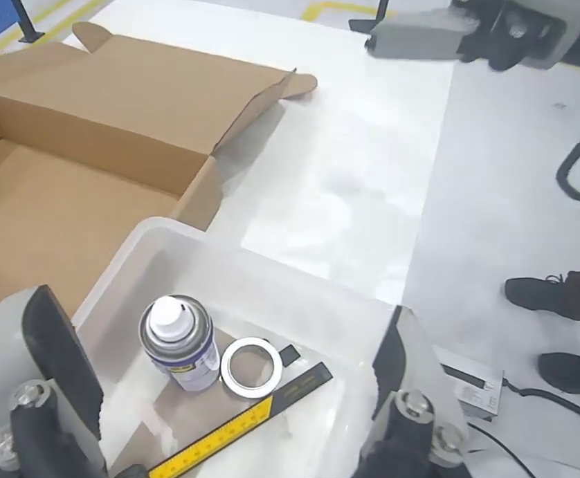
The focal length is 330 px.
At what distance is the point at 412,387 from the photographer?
0.302 feet

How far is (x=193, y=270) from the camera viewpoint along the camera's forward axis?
0.834 feet

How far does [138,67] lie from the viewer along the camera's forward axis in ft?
1.542

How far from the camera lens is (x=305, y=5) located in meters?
2.425

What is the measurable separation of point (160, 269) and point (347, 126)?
0.317 meters

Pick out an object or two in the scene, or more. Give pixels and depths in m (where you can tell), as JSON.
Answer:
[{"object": "yellow caliper", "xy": [232, 427], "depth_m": 0.229}, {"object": "spray can", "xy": [178, 344], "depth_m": 0.172}, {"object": "metal ring", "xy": [250, 368]}]

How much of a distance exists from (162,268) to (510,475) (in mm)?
729

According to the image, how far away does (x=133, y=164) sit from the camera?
347 millimetres

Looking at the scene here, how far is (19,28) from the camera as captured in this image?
2.067m

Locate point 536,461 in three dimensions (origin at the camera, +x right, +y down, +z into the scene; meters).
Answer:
(0.461, 0.406, 0.608)

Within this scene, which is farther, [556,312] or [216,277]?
[556,312]

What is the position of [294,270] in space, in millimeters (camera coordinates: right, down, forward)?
(3, 20, 216)

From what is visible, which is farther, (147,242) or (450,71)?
(450,71)

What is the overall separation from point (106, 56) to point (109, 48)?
0.029 meters

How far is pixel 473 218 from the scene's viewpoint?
139.2 cm

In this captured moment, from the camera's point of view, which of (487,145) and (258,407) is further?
(487,145)

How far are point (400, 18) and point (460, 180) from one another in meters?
1.459

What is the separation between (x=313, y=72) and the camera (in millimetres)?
522
